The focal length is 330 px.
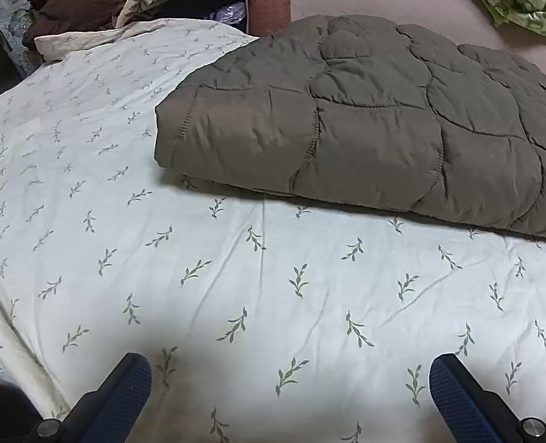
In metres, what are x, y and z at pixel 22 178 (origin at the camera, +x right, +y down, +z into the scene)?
(-0.314, -0.065, 0.329)

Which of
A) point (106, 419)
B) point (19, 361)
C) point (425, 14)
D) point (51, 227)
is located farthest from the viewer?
point (425, 14)

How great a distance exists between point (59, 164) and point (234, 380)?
1.072 ft

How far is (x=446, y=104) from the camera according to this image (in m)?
0.230

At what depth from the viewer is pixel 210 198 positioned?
0.972ft

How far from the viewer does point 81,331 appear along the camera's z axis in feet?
0.662

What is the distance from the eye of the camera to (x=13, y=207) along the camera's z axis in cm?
29.2

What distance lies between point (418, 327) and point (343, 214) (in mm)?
116

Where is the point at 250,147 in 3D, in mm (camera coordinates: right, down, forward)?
(-17, -55, 240)

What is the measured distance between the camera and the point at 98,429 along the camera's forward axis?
2.66 inches

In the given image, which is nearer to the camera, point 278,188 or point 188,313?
point 188,313

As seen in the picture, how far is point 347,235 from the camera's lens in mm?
260

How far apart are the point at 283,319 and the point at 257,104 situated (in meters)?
0.156

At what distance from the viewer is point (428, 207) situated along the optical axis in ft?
0.805

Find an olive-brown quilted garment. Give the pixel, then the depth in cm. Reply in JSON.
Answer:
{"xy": [391, 137], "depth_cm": 22.5}

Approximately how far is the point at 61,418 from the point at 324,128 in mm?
274

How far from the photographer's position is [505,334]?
19.0 cm

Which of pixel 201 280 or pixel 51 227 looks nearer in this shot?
pixel 201 280
